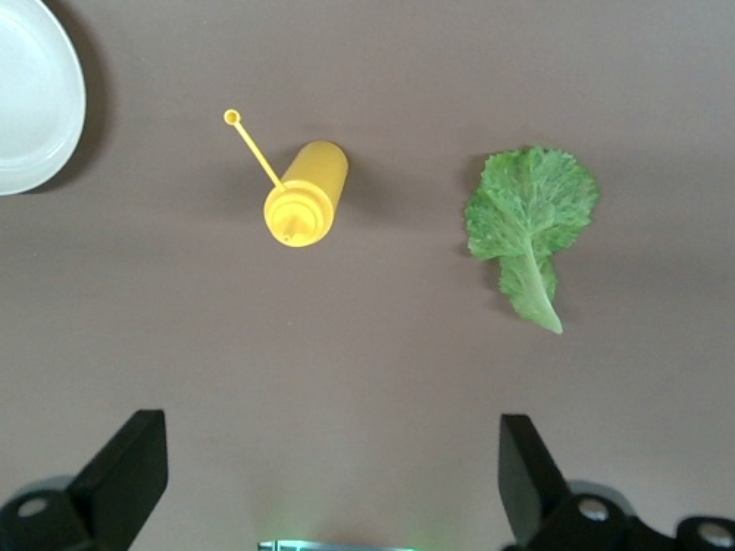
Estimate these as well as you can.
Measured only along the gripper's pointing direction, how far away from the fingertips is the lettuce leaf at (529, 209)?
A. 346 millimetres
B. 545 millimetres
A.
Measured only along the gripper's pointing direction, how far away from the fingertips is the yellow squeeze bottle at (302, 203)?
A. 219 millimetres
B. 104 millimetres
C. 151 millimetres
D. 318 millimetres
A.
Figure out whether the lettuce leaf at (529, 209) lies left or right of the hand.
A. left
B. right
B.
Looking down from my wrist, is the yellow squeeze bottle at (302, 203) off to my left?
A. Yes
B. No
A.
